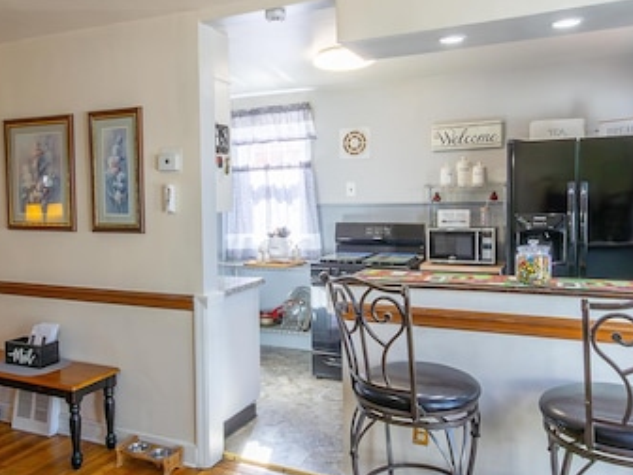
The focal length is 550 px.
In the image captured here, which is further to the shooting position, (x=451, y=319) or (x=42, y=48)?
(x=42, y=48)

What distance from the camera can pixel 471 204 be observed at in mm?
4638

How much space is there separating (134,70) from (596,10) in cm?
221

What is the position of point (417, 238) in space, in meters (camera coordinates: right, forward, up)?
(0.87, 4.80, 0.00)

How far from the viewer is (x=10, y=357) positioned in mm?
3070

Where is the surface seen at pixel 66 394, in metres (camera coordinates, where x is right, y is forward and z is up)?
(-1.29, 2.76, -0.81)

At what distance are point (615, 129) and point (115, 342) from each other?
3.57 m

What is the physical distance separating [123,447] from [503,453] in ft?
6.26

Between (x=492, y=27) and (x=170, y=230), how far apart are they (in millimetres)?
1837

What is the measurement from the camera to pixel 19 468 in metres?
2.81

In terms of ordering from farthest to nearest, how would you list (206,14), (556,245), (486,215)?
(486,215), (556,245), (206,14)

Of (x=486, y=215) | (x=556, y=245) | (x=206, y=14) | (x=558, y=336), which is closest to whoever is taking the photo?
(x=558, y=336)

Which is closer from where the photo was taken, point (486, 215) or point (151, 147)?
point (151, 147)

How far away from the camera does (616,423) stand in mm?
1674

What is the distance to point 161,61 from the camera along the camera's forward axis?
2.85 metres

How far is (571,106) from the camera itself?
4258 mm

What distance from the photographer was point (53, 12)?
2.72m

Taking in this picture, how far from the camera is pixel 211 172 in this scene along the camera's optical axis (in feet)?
9.39

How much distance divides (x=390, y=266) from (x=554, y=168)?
4.53 feet

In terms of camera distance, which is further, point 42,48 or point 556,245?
point 556,245

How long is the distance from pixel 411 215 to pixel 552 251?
1.39 m

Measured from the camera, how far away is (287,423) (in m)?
3.44

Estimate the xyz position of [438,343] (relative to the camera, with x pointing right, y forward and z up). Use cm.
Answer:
(51, 237, -45)
